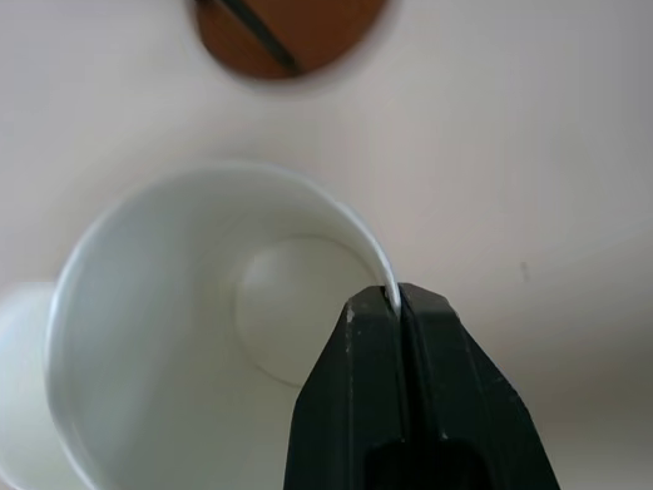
Depth estimate for the point at column 315, row 9, please.
Answer: 23.1 cm
Depth estimate for the point at column 124, row 471, please.
Answer: 9.1 cm
Depth estimate for the point at column 336, row 113, please.
Answer: 23.1 cm
Depth estimate for the point at column 134, row 201, please.
Answer: 9.9 cm
Depth estimate for the point at column 100, row 426, please.
Answer: 9.6 cm
Depth estimate for the point at column 569, row 277, please.
Answer: 20.1 cm
